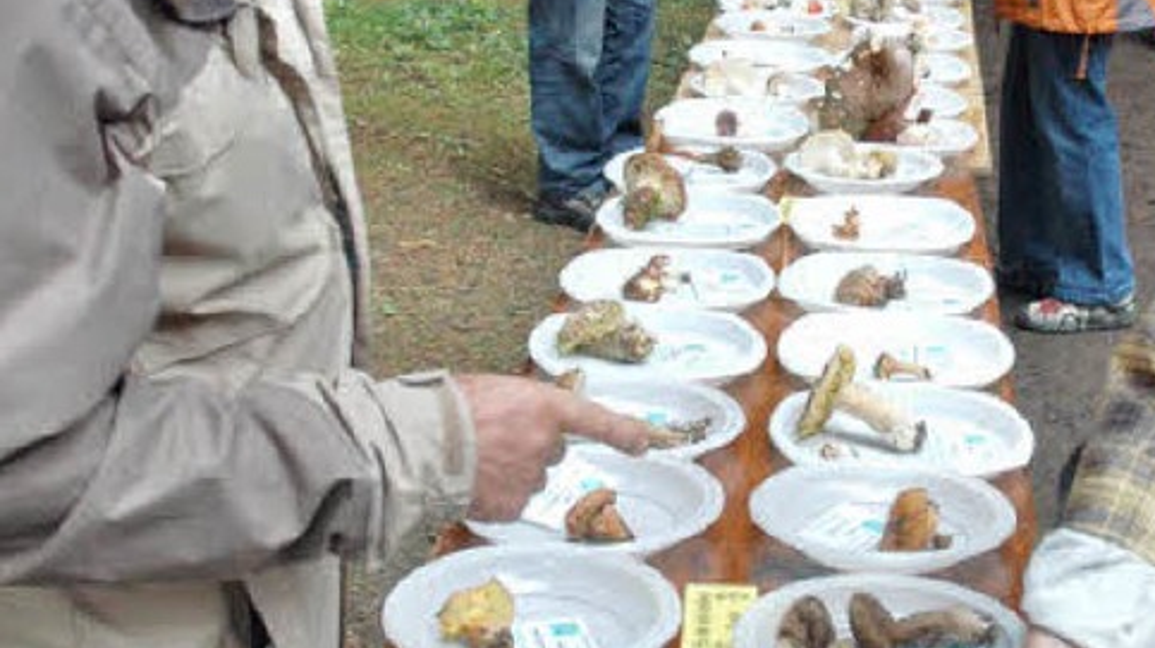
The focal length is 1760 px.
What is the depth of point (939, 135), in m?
4.70
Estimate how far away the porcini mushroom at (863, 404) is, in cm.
297.1
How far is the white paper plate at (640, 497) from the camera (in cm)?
275.4
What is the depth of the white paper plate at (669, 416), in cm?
309.2
